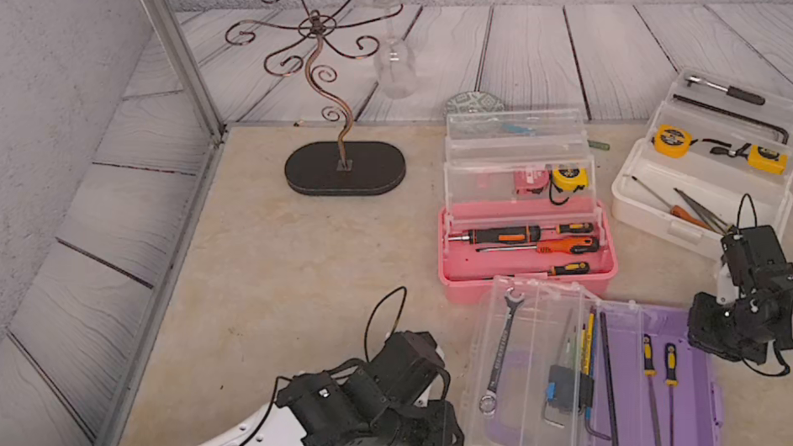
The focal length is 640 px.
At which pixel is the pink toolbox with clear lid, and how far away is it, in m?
(520, 199), 1.029 m
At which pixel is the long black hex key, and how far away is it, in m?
(784, 134), 1.059 m
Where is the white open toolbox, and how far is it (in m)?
(720, 153), 1.080 m
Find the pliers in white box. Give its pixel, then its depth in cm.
(716, 223), 107.4 cm
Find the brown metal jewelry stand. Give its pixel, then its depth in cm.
(338, 168), 114.4 cm
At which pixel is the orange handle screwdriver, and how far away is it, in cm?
(552, 245), 103.5 cm
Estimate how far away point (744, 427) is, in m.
0.863
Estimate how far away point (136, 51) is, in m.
1.019
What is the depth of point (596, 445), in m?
0.777
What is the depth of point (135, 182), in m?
1.002
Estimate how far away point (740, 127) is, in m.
1.072
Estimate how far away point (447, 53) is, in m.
1.154
